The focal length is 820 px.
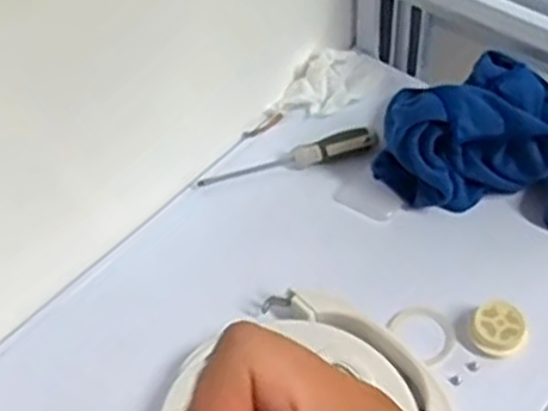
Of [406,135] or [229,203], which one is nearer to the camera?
[406,135]

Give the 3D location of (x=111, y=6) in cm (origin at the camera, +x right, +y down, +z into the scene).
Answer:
(-16.7, -20.5, 83.4)

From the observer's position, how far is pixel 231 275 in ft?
2.646

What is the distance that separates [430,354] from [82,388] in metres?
0.311

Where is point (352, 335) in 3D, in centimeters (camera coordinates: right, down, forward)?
(6.6, 10.9, 69.4)

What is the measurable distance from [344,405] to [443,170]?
54.6 centimetres

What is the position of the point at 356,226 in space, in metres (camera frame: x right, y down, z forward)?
(0.081, 0.020, 0.811)

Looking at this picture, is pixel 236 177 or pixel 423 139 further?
pixel 236 177

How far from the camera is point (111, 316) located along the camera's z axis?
0.782 m

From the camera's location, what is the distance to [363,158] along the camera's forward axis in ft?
2.774

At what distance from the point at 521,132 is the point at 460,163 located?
0.062 metres

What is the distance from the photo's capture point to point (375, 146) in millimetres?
846

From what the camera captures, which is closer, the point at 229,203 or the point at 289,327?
the point at 289,327

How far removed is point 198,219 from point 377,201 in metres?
0.180

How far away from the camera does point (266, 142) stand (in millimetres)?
886

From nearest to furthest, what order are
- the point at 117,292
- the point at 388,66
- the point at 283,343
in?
the point at 283,343 → the point at 117,292 → the point at 388,66

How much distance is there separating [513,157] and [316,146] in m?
0.194

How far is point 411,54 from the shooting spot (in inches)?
38.70

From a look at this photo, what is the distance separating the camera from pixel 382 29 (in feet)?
3.117

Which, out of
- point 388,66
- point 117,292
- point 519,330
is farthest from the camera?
point 388,66

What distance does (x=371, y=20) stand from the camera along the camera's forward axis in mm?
932

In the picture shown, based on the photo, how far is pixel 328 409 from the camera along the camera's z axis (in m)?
0.243

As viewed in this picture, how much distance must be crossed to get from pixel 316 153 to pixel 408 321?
0.668ft
